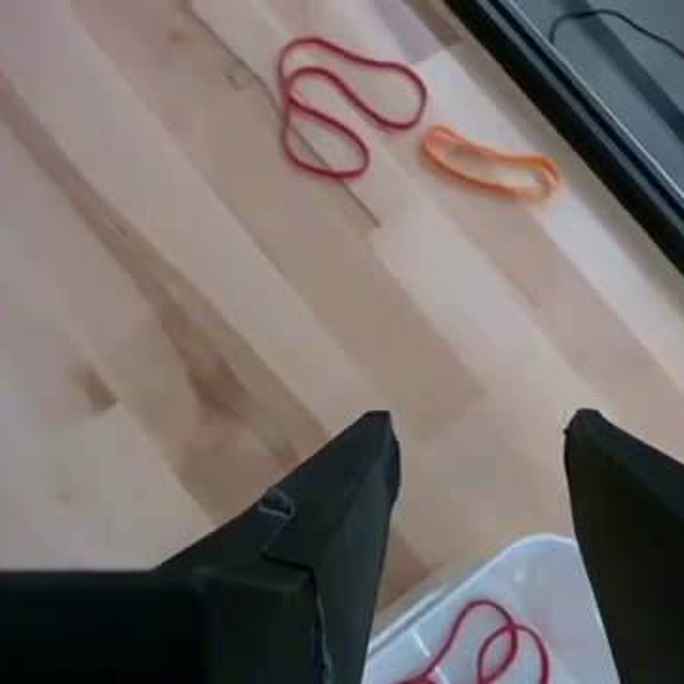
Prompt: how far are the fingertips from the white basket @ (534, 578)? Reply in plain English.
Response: Distance from the fingertips to the white basket: 19.0cm.

